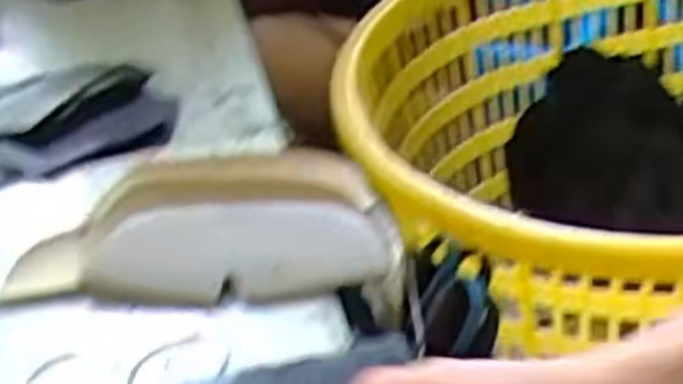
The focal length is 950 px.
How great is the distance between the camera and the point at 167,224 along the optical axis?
523 millimetres

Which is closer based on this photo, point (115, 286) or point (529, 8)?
point (115, 286)

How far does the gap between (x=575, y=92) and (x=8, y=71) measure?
528 mm

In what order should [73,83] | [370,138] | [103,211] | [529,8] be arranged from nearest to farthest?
1. [103,211]
2. [370,138]
3. [73,83]
4. [529,8]

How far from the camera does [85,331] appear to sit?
50.1 cm

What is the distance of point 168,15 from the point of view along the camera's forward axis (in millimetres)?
810

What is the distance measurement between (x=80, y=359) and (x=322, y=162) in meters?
0.179

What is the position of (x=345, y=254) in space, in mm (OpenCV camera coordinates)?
(2, 34, 516)

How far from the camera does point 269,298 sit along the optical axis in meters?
0.512

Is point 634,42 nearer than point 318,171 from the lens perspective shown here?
No

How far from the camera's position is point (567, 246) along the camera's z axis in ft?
1.839

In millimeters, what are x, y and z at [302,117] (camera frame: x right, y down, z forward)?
(-44, -84, 1067)

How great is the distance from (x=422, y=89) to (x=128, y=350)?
1.492 feet

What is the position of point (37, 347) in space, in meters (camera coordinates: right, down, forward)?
(-0.156, 0.080, 0.493)

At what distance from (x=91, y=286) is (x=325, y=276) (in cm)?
12.7

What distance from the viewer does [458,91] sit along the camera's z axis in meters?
0.898

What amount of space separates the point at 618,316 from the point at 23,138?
0.414 metres

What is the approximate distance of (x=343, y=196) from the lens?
55.0 cm

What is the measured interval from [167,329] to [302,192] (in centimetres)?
11.0

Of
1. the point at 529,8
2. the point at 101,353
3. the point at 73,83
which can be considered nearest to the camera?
the point at 101,353

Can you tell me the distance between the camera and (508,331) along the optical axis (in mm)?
678

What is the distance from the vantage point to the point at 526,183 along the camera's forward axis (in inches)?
39.31

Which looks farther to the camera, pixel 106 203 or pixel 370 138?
pixel 370 138
